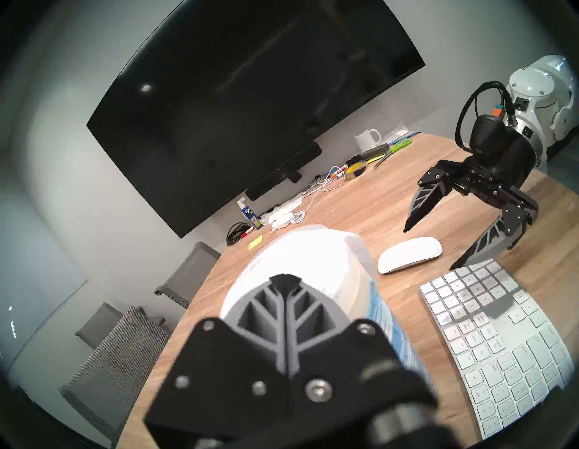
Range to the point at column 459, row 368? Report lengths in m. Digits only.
0.187
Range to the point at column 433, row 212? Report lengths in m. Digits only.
0.429
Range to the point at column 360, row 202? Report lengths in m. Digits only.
0.684
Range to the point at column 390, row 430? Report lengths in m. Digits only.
0.040
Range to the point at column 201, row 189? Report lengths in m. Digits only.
1.233
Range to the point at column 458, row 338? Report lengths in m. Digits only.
0.213
